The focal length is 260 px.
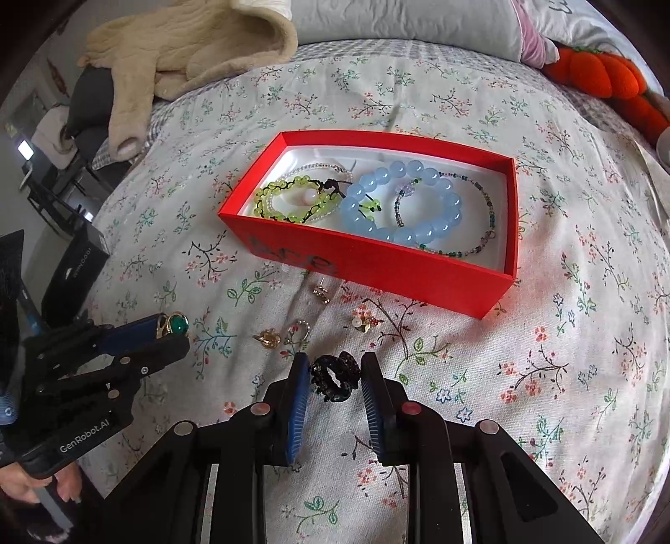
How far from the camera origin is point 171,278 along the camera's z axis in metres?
0.204

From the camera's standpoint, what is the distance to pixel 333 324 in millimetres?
163

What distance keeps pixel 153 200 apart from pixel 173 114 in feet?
1.181

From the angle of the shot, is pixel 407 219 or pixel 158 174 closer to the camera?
pixel 407 219

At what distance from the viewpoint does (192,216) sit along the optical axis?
0.783ft

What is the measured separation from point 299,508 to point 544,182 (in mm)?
326

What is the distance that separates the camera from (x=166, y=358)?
130 mm

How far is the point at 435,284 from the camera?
0.417 feet

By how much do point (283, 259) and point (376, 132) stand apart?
11.4 centimetres

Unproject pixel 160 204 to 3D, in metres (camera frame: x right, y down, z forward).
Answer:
(-0.226, -0.116, 0.261)

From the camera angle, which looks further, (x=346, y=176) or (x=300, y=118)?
(x=300, y=118)

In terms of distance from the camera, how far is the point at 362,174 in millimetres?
165

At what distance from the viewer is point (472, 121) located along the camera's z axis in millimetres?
241

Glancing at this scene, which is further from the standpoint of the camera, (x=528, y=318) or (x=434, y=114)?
(x=434, y=114)

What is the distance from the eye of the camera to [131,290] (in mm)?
213

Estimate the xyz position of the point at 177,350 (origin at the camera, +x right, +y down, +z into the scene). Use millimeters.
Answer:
(-100, 35, 139)

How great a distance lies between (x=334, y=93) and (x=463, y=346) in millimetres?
370
